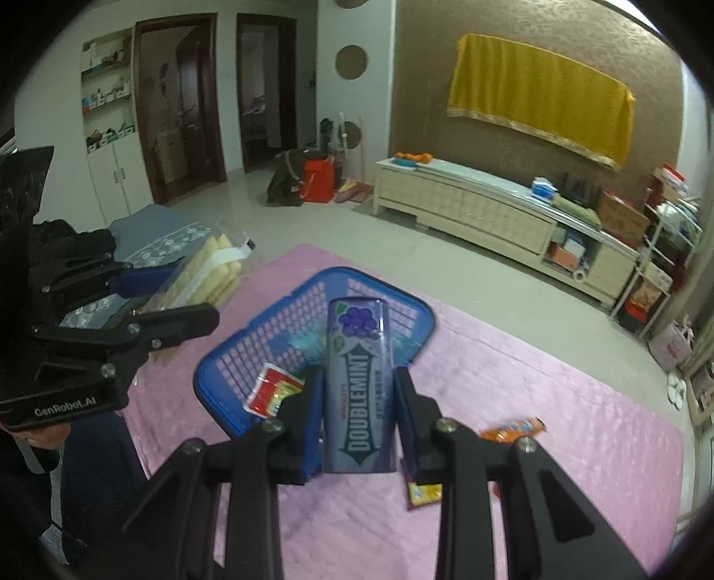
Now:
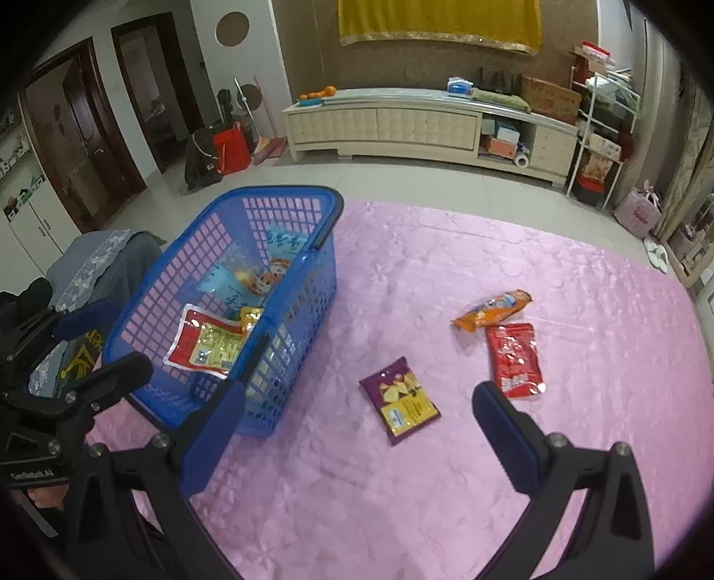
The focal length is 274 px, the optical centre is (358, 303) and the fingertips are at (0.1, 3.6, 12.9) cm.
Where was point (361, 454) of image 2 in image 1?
[382, 511]
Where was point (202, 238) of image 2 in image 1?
[306, 300]
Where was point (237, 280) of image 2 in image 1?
[323, 345]
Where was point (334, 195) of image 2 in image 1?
[430, 313]
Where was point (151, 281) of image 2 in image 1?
[254, 326]
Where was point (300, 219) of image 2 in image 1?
[395, 318]
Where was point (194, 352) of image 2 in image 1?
[271, 404]
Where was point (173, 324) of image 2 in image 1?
[259, 365]
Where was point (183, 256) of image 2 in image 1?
[286, 312]
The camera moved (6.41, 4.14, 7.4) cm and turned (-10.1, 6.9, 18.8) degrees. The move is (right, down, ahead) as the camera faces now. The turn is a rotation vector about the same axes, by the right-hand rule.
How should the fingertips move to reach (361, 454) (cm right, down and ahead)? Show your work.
Same point in image 1: (382, 511)
Lens distortion: too large to triangulate
Depth ≈ 22.8 cm
Right of the camera ≈ 0.3 cm
Down from the camera ≈ 14.2 cm
Offset = (right, down, depth) - fingertips = (0.3, 14.2, 22.8) - (0.1, 3.6, 12.9) = (0.2, 10.6, 9.9) cm
Would the fingertips close on that exact spot? no
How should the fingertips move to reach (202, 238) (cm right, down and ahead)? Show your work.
Same point in image 1: (306, 300)
Lens distortion: too large to triangulate
Depth ≈ 28.3 cm
Right of the camera ≈ -18.6 cm
Down from the camera ≈ -7.7 cm
Offset = (right, down, depth) - fingertips = (-18.6, -7.7, 28.3) - (0.1, 3.6, 12.9) = (-18.7, -11.3, 15.4) cm
Would the fingertips close on that exact spot? no
